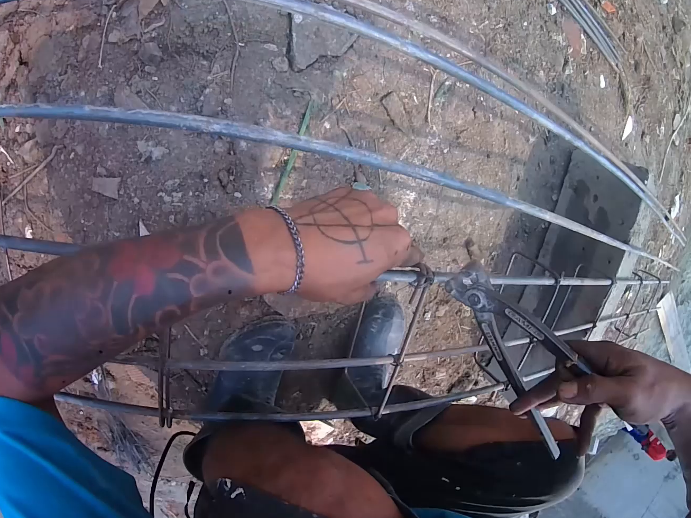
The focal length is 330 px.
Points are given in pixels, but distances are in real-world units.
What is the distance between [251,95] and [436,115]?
0.863 ft

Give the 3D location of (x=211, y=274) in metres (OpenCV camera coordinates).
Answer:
(-0.066, 0.008, 0.149)

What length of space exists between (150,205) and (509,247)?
2.204ft

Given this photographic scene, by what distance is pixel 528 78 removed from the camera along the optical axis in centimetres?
47.0

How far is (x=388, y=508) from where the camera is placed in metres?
0.15

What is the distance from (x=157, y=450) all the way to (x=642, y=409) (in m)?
0.78

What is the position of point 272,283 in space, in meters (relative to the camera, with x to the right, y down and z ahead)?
(-0.038, 0.013, 0.169)

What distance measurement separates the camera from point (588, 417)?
0.19 metres

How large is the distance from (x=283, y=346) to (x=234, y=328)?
77mm

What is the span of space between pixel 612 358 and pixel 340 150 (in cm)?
24.3

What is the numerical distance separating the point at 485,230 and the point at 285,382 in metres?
0.46

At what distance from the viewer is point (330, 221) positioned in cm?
19.5

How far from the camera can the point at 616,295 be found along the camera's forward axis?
0.49 meters

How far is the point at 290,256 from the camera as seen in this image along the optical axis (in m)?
0.17

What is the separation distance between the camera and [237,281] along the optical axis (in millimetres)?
157

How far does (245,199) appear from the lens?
40.1cm

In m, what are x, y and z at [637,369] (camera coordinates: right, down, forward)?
(0.200, 0.081, 0.147)

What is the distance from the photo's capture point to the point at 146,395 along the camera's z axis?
465 millimetres
